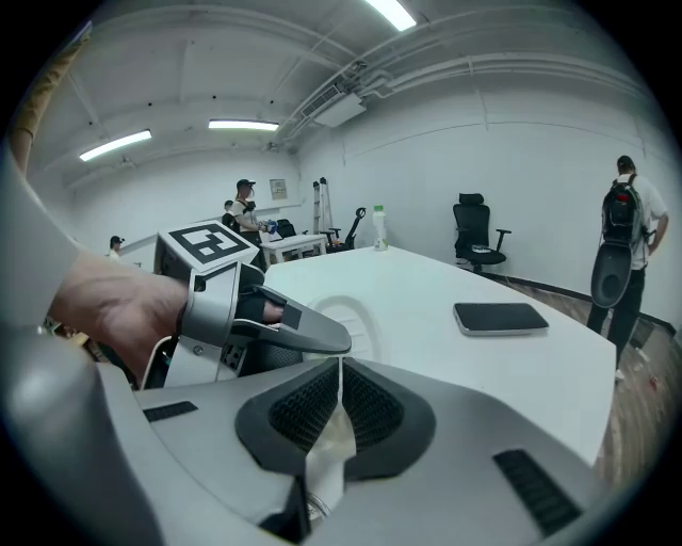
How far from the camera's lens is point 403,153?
2.161 meters

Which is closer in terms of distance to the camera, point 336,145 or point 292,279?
point 292,279

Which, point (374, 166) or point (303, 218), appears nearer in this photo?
point (374, 166)

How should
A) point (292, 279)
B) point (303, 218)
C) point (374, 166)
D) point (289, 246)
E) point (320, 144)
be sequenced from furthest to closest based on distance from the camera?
point (303, 218) → point (320, 144) → point (374, 166) → point (289, 246) → point (292, 279)

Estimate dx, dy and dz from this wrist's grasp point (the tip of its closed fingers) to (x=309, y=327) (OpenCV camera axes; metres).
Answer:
(-0.019, -0.013, 0.019)

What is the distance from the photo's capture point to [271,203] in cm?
380.1

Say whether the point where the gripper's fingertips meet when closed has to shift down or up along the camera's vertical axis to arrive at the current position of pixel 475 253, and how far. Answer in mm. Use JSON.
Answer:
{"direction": "up", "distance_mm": 353}

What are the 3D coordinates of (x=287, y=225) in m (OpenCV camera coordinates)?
(-1.194, -1.137, 3.291)

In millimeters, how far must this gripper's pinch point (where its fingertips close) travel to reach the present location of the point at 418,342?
153

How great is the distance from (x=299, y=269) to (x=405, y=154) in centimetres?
278.7

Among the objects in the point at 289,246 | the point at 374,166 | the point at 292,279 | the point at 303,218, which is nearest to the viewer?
the point at 292,279

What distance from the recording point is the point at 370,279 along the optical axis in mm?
432

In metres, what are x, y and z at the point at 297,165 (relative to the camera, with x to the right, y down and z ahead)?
(-1.278, -3.228, 3.992)

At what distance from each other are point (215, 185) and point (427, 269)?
14.683 ft

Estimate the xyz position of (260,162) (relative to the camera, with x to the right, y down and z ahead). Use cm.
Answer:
(-208.8, -295.1, 333.1)

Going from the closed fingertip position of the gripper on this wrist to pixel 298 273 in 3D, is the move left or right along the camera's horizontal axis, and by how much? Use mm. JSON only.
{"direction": "left", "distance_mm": 147}

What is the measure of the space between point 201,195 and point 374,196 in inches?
148.10

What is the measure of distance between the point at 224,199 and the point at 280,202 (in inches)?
56.90

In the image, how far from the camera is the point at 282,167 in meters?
3.745

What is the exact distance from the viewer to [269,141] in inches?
118.54

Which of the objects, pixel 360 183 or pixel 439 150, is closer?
pixel 439 150

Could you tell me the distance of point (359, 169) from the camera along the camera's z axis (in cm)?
283.9

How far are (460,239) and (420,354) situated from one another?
218.7cm

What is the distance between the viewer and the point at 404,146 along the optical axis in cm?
210.3

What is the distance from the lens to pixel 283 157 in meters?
3.675

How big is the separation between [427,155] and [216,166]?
4.323 meters

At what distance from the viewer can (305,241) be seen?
1.606 metres
